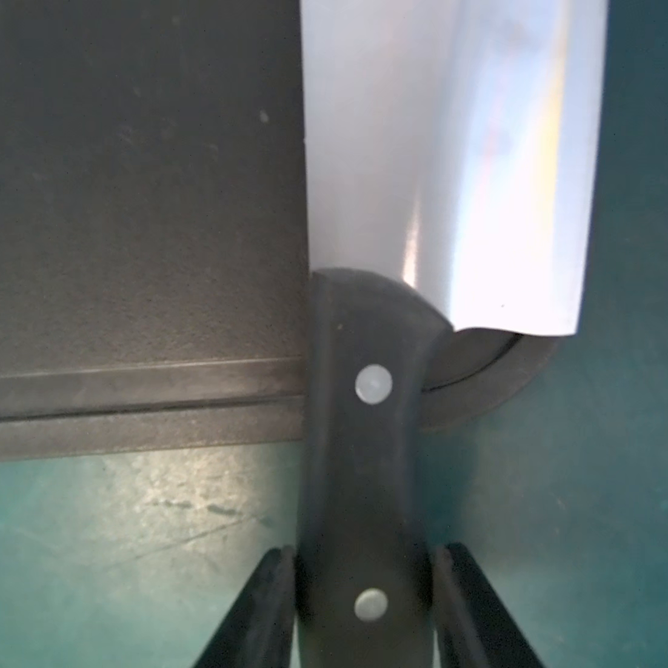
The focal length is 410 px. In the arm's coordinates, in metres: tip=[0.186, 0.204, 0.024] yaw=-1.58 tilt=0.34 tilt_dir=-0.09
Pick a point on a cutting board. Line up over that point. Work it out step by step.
Cutting board: at (25, 190)
Spot straight below the gripper: (354, 589)
Gap right in the image: about -0.078 m
Gap up in the image: about 0.085 m
Image right, in the arm's axes = (cos(yaw), sin(yaw)) = (cos(-1.58), sin(-1.58)) = (-0.009, -1.000)
Image up, in the arm's axes = (-sin(yaw), cos(yaw)) = (1.000, -0.009)
Move = gap right * image right + gap up * image up = -0.078 * (-0.009, -1.000) + 0.085 * (1.000, -0.009) = (0.086, 0.077) m
Goal = tip + move = (0.186, 0.204) + (0.086, 0.077) = (0.272, 0.281) m
Length of the move = sqrt(0.086^2 + 0.077^2) = 0.115 m
Lined up before moving (within 0.02 m)? 0.115 >= 0.02, so no
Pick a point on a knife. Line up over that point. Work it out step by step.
Knife: at (447, 190)
Spot straight below the gripper: (354, 589)
Gap right in the image: about 0.019 m
Gap up in the image: about 0.083 m
Image right, in the arm's axes = (cos(yaw), sin(yaw)) = (cos(-1.58), sin(-1.58)) = (-0.009, -1.000)
Image up, in the arm's axes = (-sin(yaw), cos(yaw)) = (1.000, -0.009)
Move = gap right * image right + gap up * image up = 0.019 * (-0.009, -1.000) + 0.083 * (1.000, -0.009) = (0.083, -0.020) m
Goal = tip + move = (0.186, 0.204) + (0.083, -0.020) = (0.269, 0.184) m
Length of the move = sqrt(0.083^2 + (-0.020)^2) = 0.085 m
Lined up before moving (within 0.02 m)? 0.085 >= 0.02, so no
